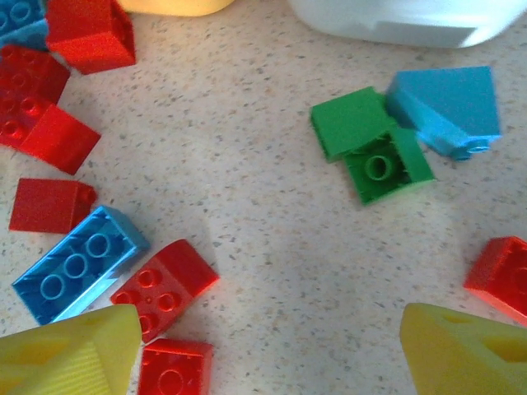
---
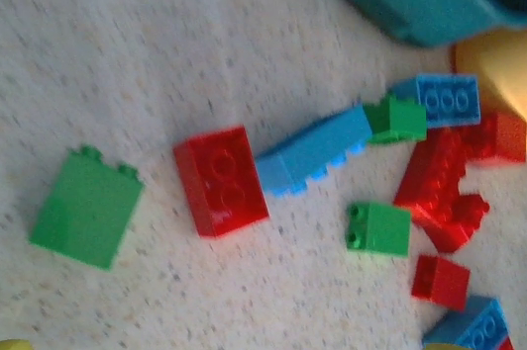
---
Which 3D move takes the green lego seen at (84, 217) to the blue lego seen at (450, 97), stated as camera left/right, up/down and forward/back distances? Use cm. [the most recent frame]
right 20.7 centimeters; up 8.2 centimeters; forward 11.0 centimeters
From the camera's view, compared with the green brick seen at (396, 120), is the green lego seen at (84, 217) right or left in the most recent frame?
left
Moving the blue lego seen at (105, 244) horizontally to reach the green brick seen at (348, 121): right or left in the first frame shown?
right
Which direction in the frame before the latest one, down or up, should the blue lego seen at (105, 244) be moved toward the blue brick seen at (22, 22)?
up
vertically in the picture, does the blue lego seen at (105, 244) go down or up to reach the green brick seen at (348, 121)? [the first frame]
up
